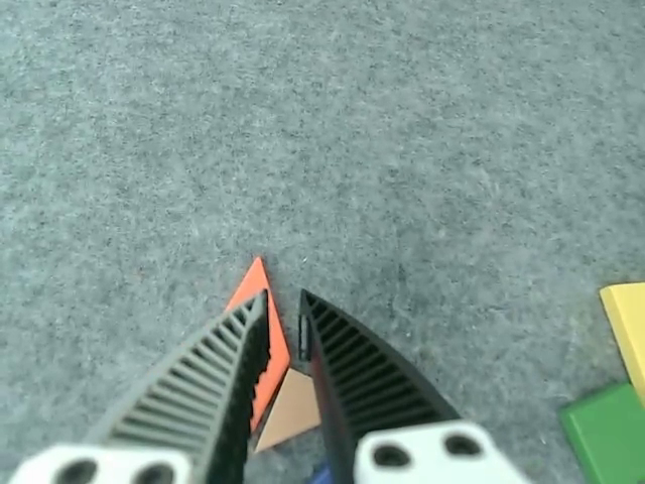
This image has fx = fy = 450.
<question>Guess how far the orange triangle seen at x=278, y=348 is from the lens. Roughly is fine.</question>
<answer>The camera is 19 centimetres from the orange triangle seen at x=278, y=348.</answer>
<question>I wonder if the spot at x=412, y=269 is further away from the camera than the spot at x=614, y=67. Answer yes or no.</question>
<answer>no</answer>
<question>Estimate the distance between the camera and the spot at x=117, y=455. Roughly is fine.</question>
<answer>I'd say 7 centimetres.</answer>
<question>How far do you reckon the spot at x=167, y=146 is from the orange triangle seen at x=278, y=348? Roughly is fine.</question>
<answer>12 centimetres or so.</answer>
